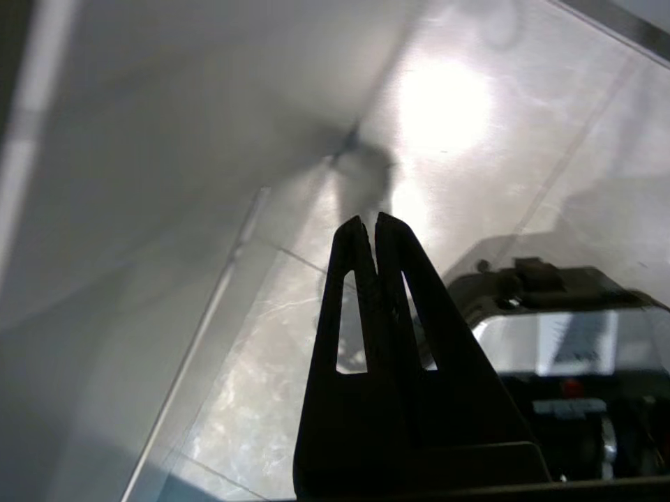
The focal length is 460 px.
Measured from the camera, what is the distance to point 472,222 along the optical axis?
34.05 inches

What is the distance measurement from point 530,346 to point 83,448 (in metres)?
0.567

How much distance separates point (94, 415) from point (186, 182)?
21.3 centimetres

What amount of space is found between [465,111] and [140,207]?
0.690 m

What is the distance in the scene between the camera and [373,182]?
878mm

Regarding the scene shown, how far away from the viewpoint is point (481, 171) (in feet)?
2.747

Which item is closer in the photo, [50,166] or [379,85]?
[50,166]

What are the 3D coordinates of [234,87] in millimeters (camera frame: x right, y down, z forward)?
(-65, -107, 297)

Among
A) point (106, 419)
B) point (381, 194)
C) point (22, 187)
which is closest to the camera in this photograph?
point (22, 187)

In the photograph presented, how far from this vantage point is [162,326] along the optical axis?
410 millimetres

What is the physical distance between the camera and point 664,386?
63.0 cm

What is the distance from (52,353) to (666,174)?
36.79 inches

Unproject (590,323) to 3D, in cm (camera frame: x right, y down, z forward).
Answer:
(35.6, 10.2, 62.3)

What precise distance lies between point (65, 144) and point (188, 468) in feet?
3.785

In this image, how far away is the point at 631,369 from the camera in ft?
2.070

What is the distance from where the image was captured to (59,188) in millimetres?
192

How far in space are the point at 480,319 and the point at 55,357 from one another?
1.791 feet

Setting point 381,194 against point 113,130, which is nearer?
point 113,130

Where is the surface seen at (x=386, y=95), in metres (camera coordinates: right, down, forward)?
(0.095, -0.284, 0.830)

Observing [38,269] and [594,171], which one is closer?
[38,269]

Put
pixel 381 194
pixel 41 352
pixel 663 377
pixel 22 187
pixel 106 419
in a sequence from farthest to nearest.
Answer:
1. pixel 381 194
2. pixel 663 377
3. pixel 106 419
4. pixel 41 352
5. pixel 22 187

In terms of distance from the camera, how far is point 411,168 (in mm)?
858

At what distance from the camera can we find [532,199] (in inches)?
32.86
